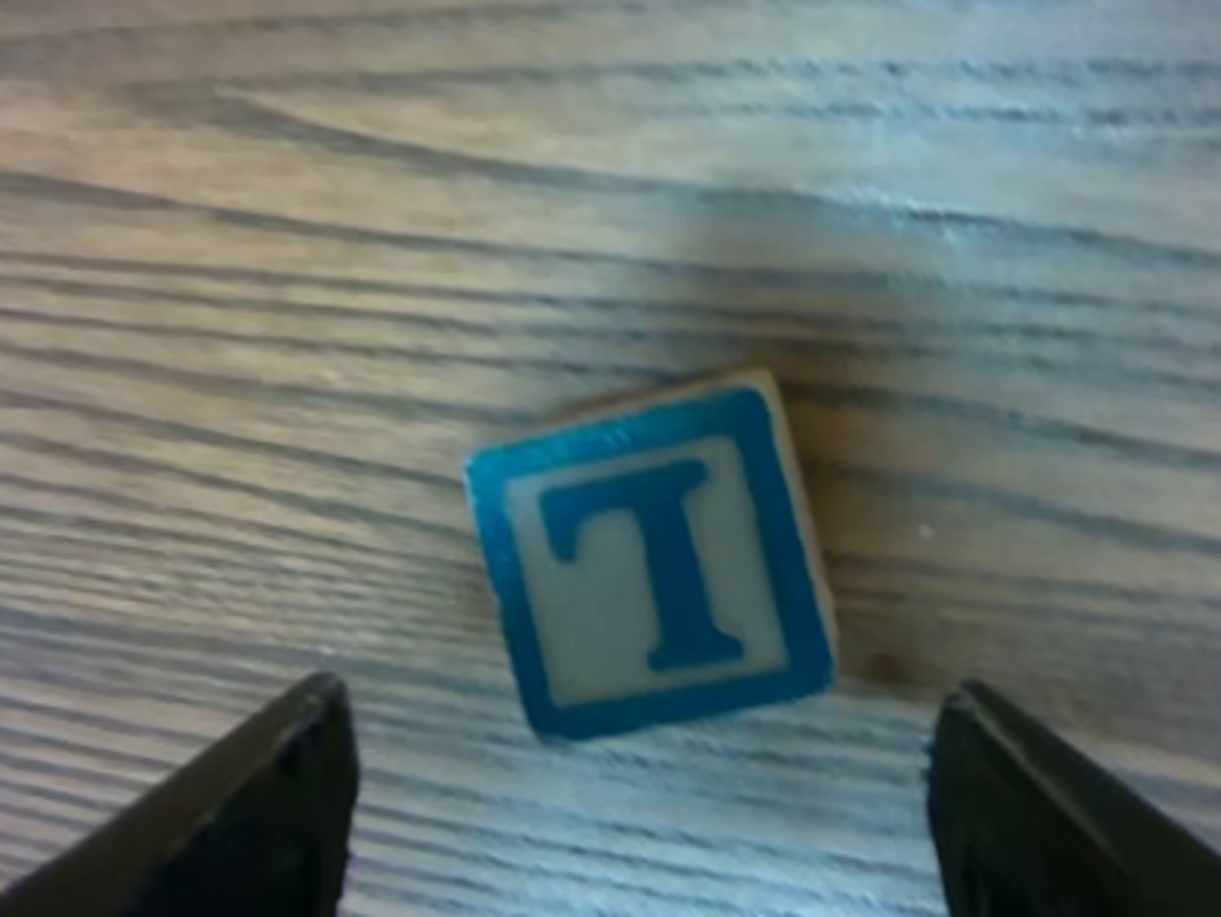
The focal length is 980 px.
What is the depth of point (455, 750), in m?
0.127
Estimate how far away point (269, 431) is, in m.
0.129
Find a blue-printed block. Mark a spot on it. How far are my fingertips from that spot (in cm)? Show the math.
Where the fingertips would meet: at (635, 730), depth ≈ 9.5 cm
Blue-printed block: at (636, 506), depth ≈ 8.9 cm
Forward = object depth − fingertip depth = 8.9 − 9.5 = -0.6 cm
Right of the fingertips ≈ 0.0 cm
Down from the fingertips ≈ -2.3 cm
Total distance = √(forward² + right² + down²) = √((-0.6)² + 0.0² + (-2.3)²) = 2.4 cm
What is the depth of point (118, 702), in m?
0.134
